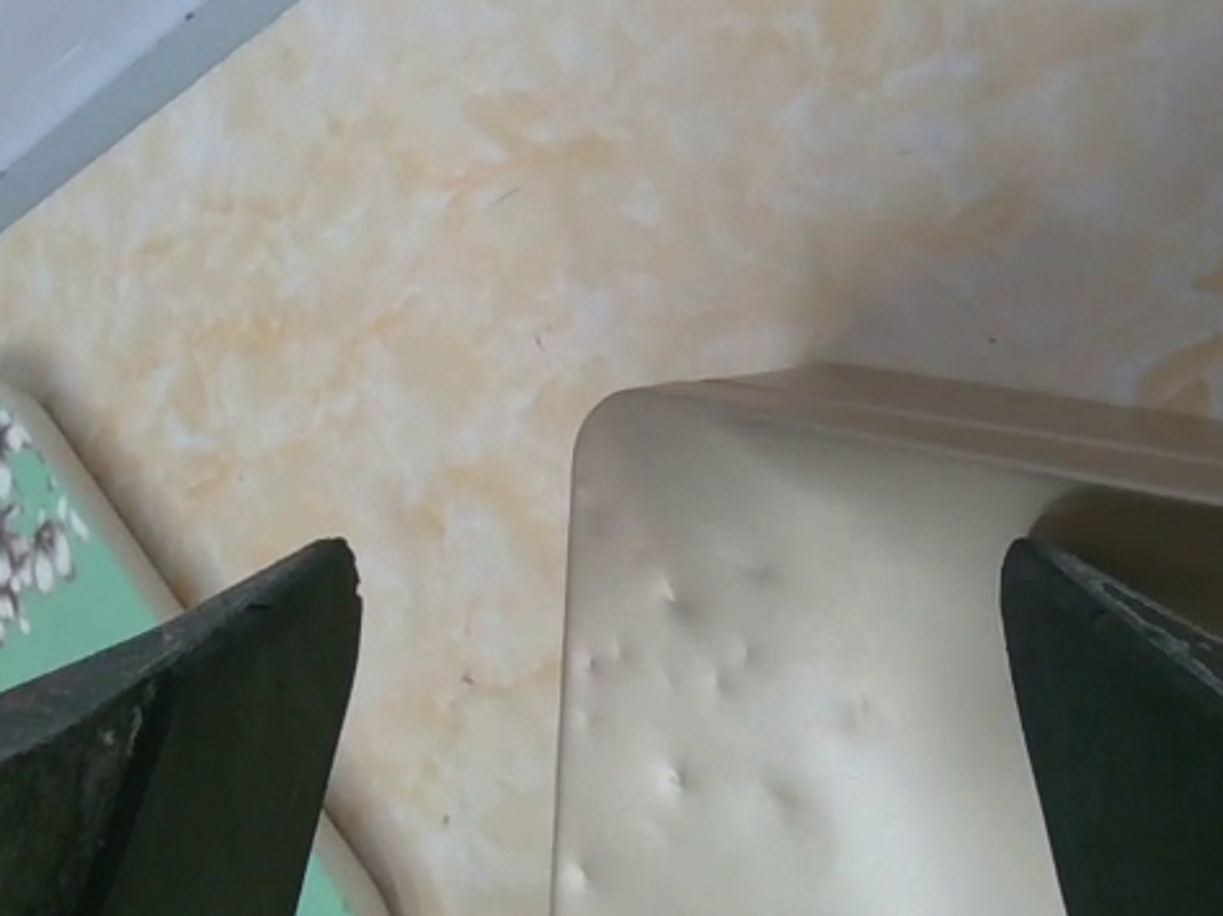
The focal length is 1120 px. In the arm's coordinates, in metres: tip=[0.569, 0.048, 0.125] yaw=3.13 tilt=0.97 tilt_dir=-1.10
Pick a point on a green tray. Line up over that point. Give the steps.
Green tray: pixel (16, 587)
Going straight down, the gripper lands at: (789, 532)
Gap right in the image ≈ -0.386 m
Gap up in the image ≈ -0.067 m
Image right, in the arm's axes = (cos(yaw), sin(yaw)) = (cos(3.13), sin(3.13)) = (-1.000, 0.012)
Image up, in the arm's axes = (-sin(yaw), cos(yaw)) = (-0.012, -1.000)
Move = gap right × image right + gap up × image up = -0.386 × (-1.000, 0.012) + (-0.067) × (-0.012, -1.000) = (0.387, 0.062) m
Goal = tip + move = (0.569, 0.048) + (0.387, 0.062) = (0.956, 0.110) m
Distance to move = √(0.387² + 0.062²) = 0.392 m
Lined up before moving (within 0.02 m)? 0.392 ≥ 0.02, so no
